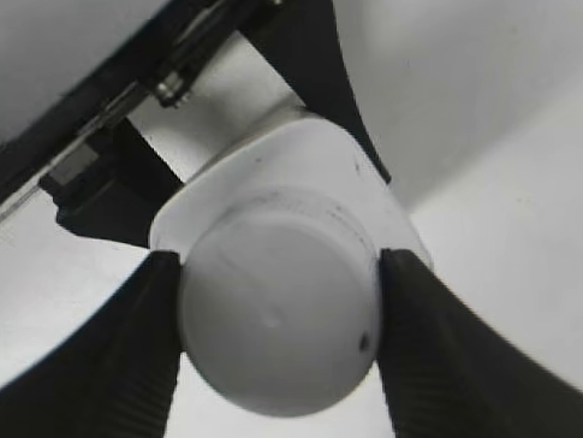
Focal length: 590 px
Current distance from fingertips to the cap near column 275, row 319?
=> Roughly 1.9 cm.
